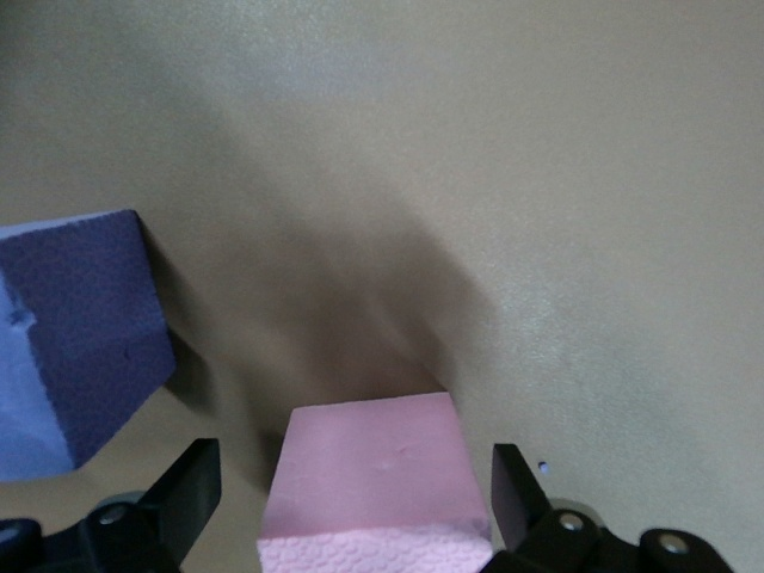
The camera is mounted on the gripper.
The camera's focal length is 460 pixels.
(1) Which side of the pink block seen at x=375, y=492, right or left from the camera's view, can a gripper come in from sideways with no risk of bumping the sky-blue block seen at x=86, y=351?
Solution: Right.
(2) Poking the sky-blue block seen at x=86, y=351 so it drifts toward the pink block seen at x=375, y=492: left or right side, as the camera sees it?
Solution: Left.
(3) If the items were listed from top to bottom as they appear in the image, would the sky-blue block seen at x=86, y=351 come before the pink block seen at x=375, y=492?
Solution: Yes.
